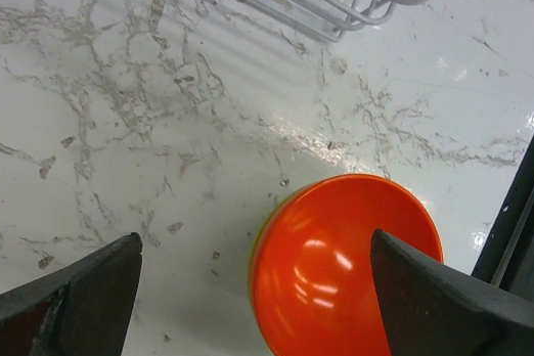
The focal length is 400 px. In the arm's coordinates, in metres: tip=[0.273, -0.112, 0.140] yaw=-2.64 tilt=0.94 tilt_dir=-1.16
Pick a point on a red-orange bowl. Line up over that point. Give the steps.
Red-orange bowl: at (311, 283)
Where the gripper would land: (235, 230)
Error right in the image ≈ 0.043 m
Error up in the image ≈ -0.030 m
Image right, in the arm's axes = (cos(yaw), sin(yaw)) = (cos(-2.64), sin(-2.64)) = (-0.877, -0.481)
Image up, in the arm's axes = (-sin(yaw), cos(yaw)) = (0.481, -0.877)
Move = error right × image right + error up × image up = 0.043 × (-0.877, -0.481) + (-0.030) × (0.481, -0.877) = (-0.052, 0.006) m
New position = tip + move = (0.273, -0.112) + (-0.052, 0.006) = (0.221, -0.106) m
Length of the move = √((-0.052)² + 0.006²) = 0.052 m
Already lined up (within 0.02 m)? 0.052 ≥ 0.02, so no
